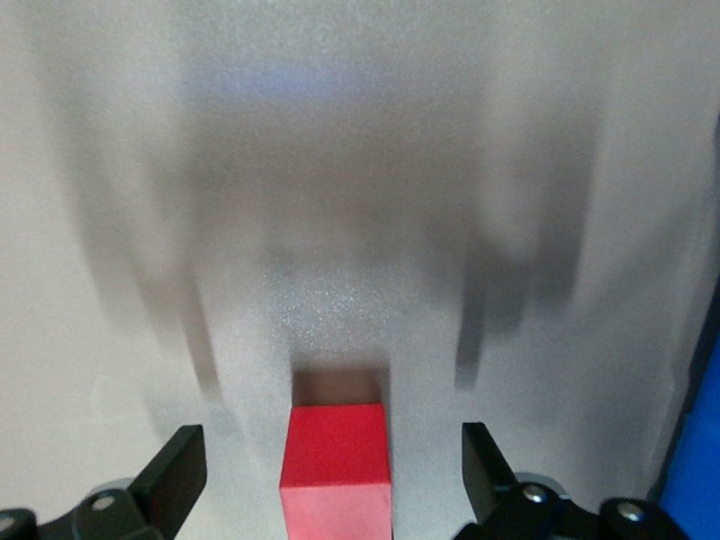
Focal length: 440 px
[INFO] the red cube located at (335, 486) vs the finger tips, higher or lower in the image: lower
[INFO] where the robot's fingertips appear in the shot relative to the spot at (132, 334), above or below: below
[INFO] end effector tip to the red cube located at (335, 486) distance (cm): 3.5
